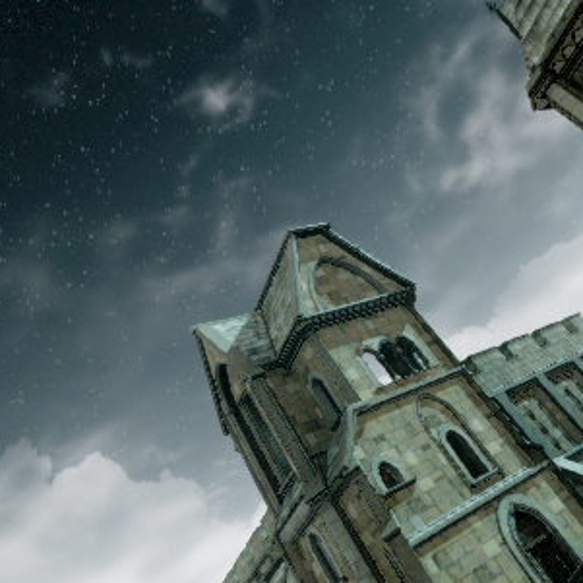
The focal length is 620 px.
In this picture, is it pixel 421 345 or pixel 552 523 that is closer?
pixel 552 523

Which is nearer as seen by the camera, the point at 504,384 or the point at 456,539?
the point at 456,539

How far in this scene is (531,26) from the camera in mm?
20382

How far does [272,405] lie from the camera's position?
83.6 ft

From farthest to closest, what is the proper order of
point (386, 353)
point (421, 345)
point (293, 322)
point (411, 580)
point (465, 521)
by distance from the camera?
point (386, 353) > point (421, 345) > point (293, 322) > point (465, 521) > point (411, 580)

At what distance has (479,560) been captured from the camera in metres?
21.1

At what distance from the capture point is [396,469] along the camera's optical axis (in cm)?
2263

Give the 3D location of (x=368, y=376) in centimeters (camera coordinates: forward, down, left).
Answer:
(2500, 311, -301)

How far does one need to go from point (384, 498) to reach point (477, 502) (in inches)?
129

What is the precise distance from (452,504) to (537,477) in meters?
3.92

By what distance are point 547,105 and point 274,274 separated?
47.7ft

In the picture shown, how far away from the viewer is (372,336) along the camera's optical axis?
87.2 feet

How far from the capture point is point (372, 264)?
94.7 feet

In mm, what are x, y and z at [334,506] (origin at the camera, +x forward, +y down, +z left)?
(23145, 7300, -1473)

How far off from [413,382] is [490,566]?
680cm

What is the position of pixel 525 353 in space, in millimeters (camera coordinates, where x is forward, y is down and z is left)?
(32551, 2855, -11825)

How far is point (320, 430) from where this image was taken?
25.6 meters

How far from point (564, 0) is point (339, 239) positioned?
45.4 ft

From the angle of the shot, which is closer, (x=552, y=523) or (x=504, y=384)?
(x=552, y=523)

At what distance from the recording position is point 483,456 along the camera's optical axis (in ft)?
79.7

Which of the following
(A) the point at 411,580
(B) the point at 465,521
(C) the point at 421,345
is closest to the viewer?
(A) the point at 411,580

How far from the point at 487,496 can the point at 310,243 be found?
1249 cm

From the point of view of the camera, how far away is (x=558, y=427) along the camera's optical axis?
98.6 feet
